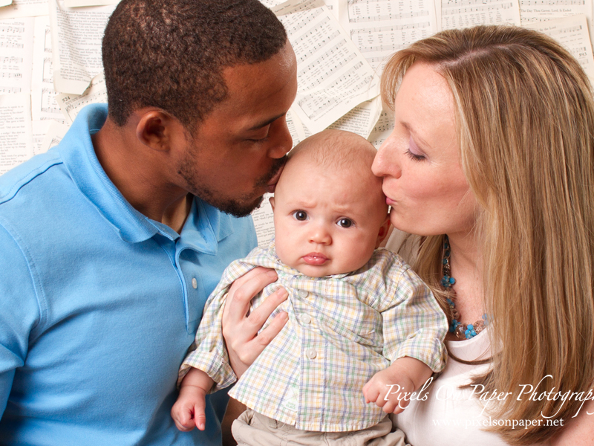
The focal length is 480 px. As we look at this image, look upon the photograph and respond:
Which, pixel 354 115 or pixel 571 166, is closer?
pixel 571 166

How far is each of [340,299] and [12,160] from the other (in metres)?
1.89

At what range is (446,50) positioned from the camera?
50.8 inches

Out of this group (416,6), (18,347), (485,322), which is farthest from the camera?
(416,6)

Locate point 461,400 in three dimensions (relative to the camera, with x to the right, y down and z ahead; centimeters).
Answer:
(45, 48, 131)

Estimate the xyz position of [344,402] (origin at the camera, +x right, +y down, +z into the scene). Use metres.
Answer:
(0.12, 0.46, 1.25)

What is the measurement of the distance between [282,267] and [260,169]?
0.95ft

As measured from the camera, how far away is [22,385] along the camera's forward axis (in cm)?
121

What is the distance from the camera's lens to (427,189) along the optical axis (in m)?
1.24

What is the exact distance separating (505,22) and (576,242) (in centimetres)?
157

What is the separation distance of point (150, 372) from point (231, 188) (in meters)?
0.55

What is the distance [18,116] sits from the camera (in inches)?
92.6

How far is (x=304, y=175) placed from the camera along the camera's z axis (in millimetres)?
1320

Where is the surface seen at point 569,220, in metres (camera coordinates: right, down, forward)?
(0.71, -0.01, 1.25)

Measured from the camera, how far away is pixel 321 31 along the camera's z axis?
241 centimetres

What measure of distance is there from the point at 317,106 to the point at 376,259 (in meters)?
1.22

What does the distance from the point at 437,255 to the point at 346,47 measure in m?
1.30

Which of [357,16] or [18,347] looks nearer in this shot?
[18,347]

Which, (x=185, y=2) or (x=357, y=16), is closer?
(x=185, y=2)

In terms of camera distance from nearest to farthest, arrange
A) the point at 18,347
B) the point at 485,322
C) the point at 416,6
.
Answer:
the point at 18,347
the point at 485,322
the point at 416,6

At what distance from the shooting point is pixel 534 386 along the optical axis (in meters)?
1.28

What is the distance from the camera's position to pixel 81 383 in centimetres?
122

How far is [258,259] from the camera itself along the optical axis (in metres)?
1.43
